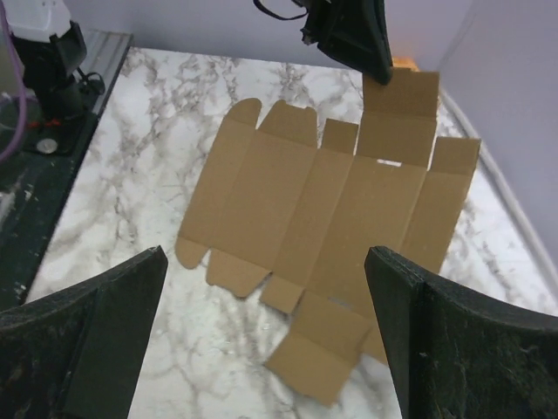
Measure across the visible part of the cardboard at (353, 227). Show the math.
True size ≈ 32.0 cm
Endpoints: (204, 167), (440, 263)
Size in the image = √((440 - 204)² + (263 - 167)²) = 255 px
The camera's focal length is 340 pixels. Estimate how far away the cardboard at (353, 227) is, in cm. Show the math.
Distance from the camera = focal length · true size / size in the image = 340 · 32.0 / 255 = 42.7 cm
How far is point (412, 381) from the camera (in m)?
0.102
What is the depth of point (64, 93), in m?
0.528
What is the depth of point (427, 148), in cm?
37.3
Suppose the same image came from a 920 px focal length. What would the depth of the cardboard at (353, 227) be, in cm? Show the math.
Distance from the camera = focal length · true size / size in the image = 920 · 32.0 / 255 = 115.5 cm
